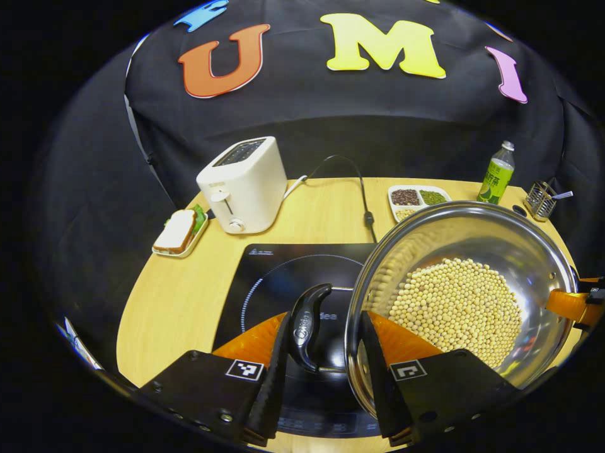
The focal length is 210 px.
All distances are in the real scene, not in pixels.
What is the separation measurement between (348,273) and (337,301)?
0.047 m

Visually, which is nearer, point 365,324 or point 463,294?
point 365,324

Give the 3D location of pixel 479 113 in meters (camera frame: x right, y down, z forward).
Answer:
(0.509, -0.404, 0.329)

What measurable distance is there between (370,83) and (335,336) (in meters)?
0.596

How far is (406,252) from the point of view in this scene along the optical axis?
0.171 metres

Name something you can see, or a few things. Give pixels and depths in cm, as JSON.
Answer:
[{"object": "cooktop", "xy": [284, 283], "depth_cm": 25.6}]

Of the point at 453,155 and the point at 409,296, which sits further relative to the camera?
the point at 453,155

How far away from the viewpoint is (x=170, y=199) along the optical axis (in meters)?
0.681

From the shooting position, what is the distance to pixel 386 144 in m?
0.485

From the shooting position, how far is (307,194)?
1.611ft

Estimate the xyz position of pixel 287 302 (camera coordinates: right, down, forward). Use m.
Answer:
(-0.022, 0.106, 0.232)

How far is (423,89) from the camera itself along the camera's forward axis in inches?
13.41

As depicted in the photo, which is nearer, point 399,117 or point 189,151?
point 399,117

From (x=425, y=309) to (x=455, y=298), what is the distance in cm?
3.9

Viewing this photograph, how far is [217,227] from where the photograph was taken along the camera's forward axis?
1.452ft

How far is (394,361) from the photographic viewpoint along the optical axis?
0.066 metres

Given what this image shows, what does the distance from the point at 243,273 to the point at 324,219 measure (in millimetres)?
206

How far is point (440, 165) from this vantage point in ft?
1.615
